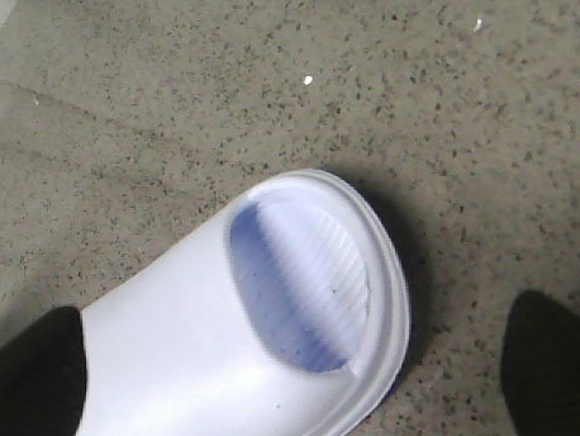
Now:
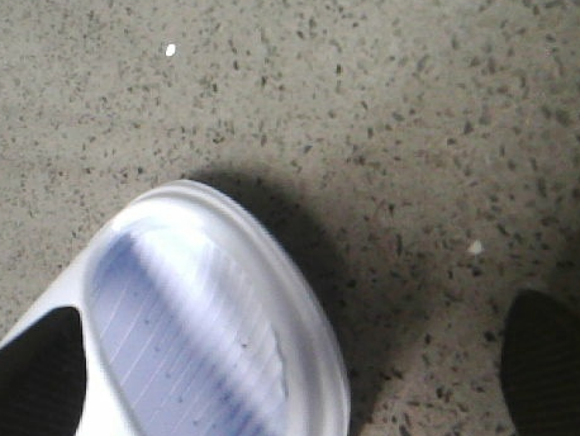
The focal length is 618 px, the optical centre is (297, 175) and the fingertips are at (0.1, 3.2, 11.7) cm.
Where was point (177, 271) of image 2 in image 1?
[290, 236]
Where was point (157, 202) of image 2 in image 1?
[288, 179]
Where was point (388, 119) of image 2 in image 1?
[469, 145]
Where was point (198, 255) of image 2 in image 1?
[311, 223]
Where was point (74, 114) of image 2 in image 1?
[218, 120]
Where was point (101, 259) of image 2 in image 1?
[237, 216]
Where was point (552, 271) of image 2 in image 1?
[573, 260]
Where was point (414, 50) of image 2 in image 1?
[497, 99]
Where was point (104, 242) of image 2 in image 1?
[241, 204]
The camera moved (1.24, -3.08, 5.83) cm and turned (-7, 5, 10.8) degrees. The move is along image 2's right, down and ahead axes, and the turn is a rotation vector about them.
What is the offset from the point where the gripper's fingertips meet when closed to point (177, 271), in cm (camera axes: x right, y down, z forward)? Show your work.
Same point in image 1: (290, 236)
Lens distortion: small
Without the rotation = (290, 236) rotated by (7, -5, -10.8) degrees = (241, 166)
Shift in y = 166 - 271 = -105 px
Pixels from centre = 166 - 175 = -9 px
Depth = (focal length · move down - pixels from centre · move ahead) / shift = (618 · (-3.08) - (-9) · 5.83) / (-105) = (-1903.44 - (-52.47)) / (-105) = -1850.97 / (-105) = 17.6 cm
Right of the camera = (x - centre x) · depth / focal length = (177 - 297) · 17.6 / 618 = -3.4 cm
Down from the camera = (y - centre y) · depth / focal length = (271 - 175) · 17.6 / 618 = 2.7 cm
Offset = (right, down, depth) - fingertips = (-3.4, 2.7, 17.6) - (0.1, 3.2, 11.7) = (-3.5, -0.5, 5.9) cm
Between the fingers? no
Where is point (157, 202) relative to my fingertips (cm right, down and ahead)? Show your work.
Same point in image 1: (288, 179)
Lens distortion: small
Without the rotation = (288, 179) rotated by (7, -5, -10.8) degrees = (228, 110)
Shift in y = 110 - 202 = -92 px
Pixels from centre = 110 - 175 = -65 px
Depth = (focal length · move down - pixels from centre · move ahead) / shift = (618 · (-3.08) - (-65) · 5.83) / (-92) = (-1903.44 - (-378.95)) / (-92) = -1524.49 / (-92) = 16.6 cm
Right of the camera = (x - centre x) · depth / focal length = (157 - 297) · 16.6 / 618 = -3.8 cm
Down from the camera = (y - centre y) · depth / focal length = (202 - 175) · 16.6 / 618 = 0.7 cm
Offset = (right, down, depth) - fingertips = (-3.8, 0.7, 16.6) - (0.1, 3.2, 11.7) = (-3.9, -2.5, 4.9) cm
Between the fingers? no
